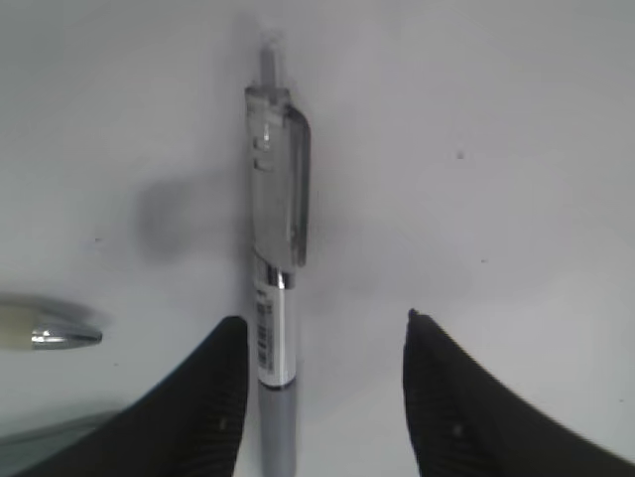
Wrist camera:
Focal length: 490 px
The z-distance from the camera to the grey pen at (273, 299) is thirteen centimetres.
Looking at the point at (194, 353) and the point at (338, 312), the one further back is the point at (338, 312).
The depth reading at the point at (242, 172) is thirteen centimetres.
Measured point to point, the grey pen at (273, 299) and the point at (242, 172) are four centimetres apart.
